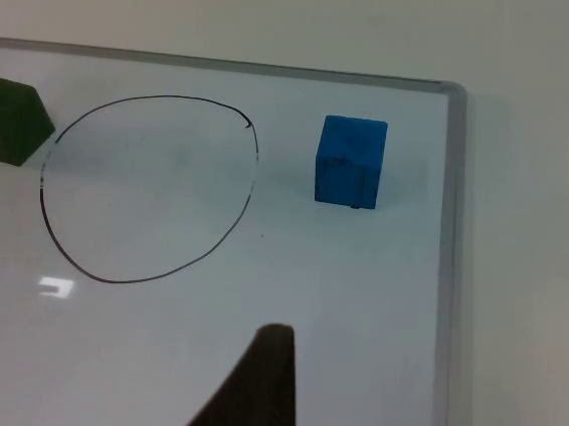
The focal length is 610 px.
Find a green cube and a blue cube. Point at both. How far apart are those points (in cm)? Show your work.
Green cube: pixel (25, 124), depth ≈ 51.5 cm
Blue cube: pixel (352, 142), depth ≈ 46.7 cm
Difference in the image plane ≈ 27.1 cm
Depth difference = 51.5 - 46.7 = 4.8 cm
Total distance = sqrt(difference in the image plane^2 + depth difference^2) = sqrt(27.1^2 + 4.8^2) = 27.5 cm
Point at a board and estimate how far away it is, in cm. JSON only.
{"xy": [151, 180], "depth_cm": 51.3}
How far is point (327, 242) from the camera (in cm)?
47.0
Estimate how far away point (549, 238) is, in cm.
47.8
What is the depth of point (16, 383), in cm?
39.7
